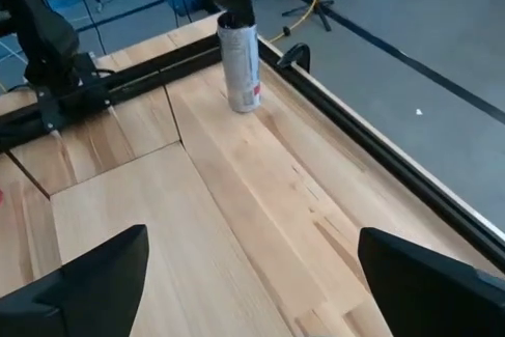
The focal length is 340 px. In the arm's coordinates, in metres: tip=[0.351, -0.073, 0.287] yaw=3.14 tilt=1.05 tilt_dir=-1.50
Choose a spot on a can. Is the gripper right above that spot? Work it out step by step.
Can: pixel (239, 36)
Going straight down, the gripper lands: below the image
Gap right in the image ~ -0.018 m
Gap up in the image ~ 0.408 m
Image right, in the arm's axes = (cos(yaw), sin(yaw)) = (cos(3.14), sin(3.14)) = (-1.000, 0.002)
Image up, in the arm's axes = (-sin(yaw), cos(yaw)) = (-0.002, -1.000)
Move = gap right * image right + gap up * image up = -0.018 * (-1.000, 0.002) + 0.408 * (-0.002, -1.000) = (0.017, -0.408) m
Goal = tip + move = (0.351, -0.073) + (0.017, -0.408) = (0.368, -0.481) m
Distance to move = sqrt(0.017**2 + (-0.408)**2) = 0.408 m
Lined up (within 0.02 m)? 0.408 >= 0.02, so no
